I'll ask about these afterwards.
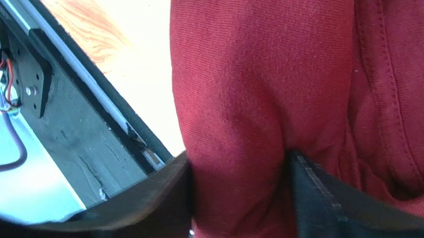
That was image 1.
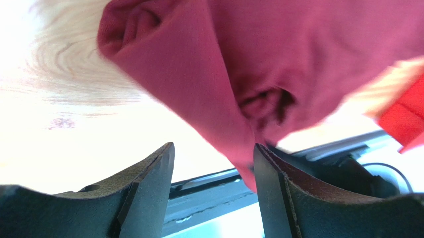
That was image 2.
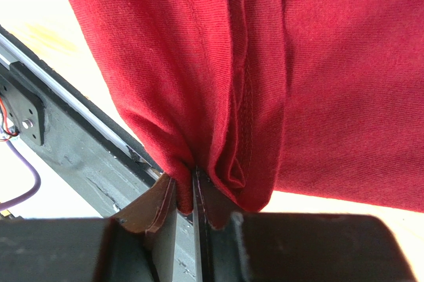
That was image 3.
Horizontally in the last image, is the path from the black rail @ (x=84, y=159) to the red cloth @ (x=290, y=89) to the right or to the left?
right
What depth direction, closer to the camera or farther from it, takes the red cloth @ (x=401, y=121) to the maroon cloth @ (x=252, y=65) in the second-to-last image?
closer
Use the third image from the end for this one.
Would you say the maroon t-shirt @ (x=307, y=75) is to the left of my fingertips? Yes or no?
no
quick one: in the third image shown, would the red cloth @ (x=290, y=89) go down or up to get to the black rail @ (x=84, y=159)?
down
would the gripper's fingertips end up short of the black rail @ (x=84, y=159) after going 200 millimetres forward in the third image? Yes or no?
no
